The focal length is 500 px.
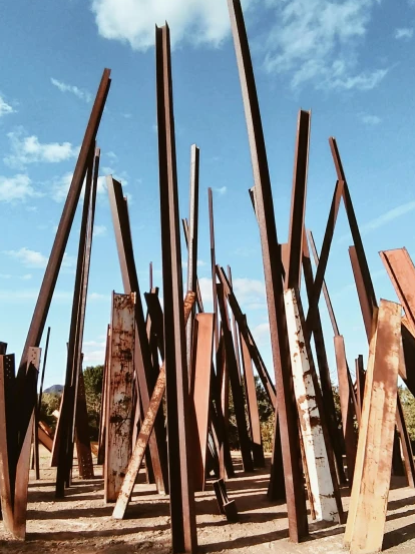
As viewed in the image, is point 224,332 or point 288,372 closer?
point 288,372

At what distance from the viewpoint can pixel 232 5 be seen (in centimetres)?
466

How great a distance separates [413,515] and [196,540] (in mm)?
2127

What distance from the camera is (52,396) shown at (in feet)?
59.0

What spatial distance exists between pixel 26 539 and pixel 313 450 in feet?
7.90

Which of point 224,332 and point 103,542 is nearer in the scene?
point 103,542

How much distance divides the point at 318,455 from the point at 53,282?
322 centimetres

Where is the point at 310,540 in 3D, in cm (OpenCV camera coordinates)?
(77, 198, 379)

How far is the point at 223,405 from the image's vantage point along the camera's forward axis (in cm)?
782

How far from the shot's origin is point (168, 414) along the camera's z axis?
147 inches

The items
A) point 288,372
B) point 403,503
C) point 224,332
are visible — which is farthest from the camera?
point 224,332

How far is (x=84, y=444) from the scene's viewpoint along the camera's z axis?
7.77 metres

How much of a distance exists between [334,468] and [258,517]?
90cm

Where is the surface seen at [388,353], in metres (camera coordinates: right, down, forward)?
(1.50, 0.63, 4.14)

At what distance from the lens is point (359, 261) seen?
6.23 m

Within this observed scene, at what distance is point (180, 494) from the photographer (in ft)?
11.9

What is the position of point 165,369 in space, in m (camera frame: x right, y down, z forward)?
(-0.31, 0.69, 3.74)

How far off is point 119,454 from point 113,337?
47.5 inches

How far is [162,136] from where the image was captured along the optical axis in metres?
4.32

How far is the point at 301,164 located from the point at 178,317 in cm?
230

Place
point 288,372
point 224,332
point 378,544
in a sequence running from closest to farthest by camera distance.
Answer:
point 378,544
point 288,372
point 224,332

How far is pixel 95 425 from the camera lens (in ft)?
48.6
